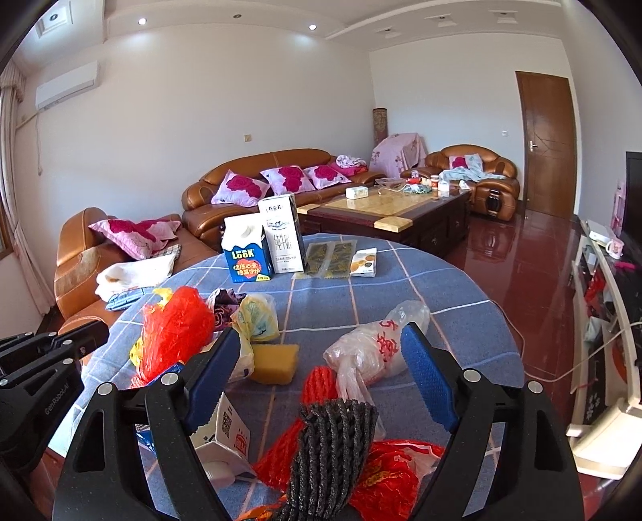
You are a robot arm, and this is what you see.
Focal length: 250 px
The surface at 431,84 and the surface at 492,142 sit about 1.36 metres from each other.
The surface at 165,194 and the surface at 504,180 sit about 3.70 metres from each other.
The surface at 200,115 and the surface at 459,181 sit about 2.77 metres from each other.
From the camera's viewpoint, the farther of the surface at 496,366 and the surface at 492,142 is the surface at 492,142.
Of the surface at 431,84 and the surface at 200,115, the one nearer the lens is the surface at 200,115.
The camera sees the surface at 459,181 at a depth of 1.90 metres.
